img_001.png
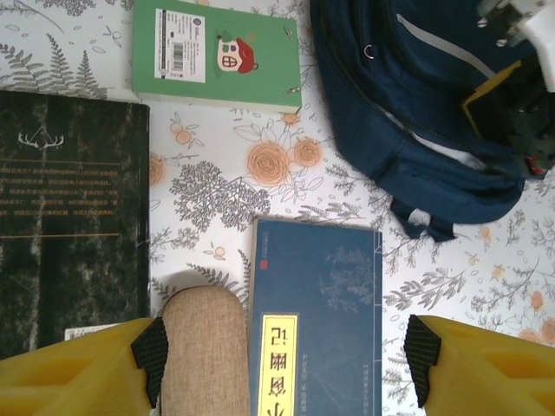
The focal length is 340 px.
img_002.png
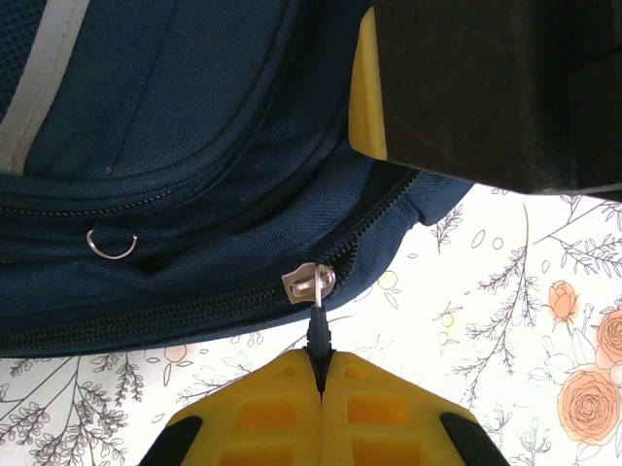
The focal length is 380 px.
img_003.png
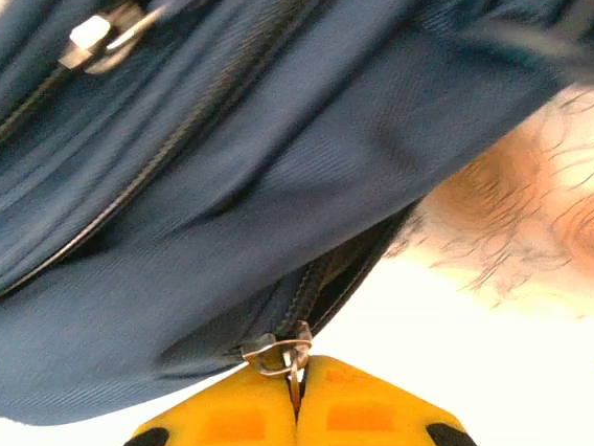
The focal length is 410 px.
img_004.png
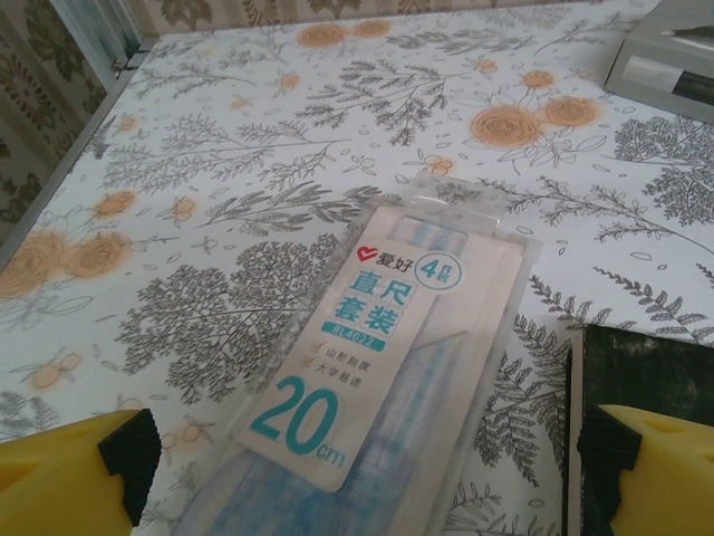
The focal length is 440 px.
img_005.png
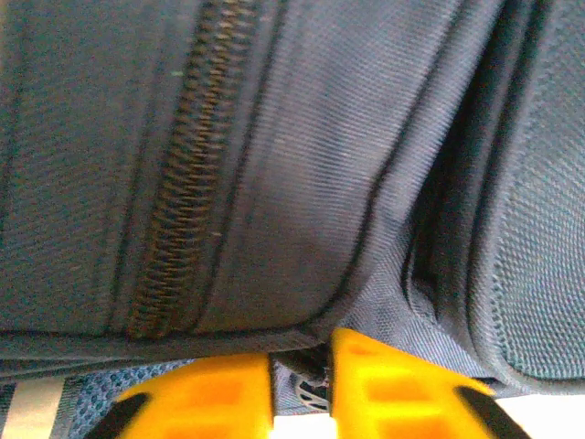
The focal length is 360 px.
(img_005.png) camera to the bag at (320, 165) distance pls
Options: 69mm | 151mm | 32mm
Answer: 69mm
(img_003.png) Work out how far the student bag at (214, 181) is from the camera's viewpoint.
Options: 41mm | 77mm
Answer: 77mm
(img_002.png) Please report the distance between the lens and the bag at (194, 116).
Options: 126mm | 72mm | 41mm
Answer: 126mm
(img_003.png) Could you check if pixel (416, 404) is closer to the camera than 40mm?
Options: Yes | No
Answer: No
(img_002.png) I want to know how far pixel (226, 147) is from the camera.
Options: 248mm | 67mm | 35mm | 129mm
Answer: 129mm
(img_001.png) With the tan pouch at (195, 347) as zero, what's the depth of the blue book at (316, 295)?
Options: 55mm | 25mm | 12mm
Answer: 55mm
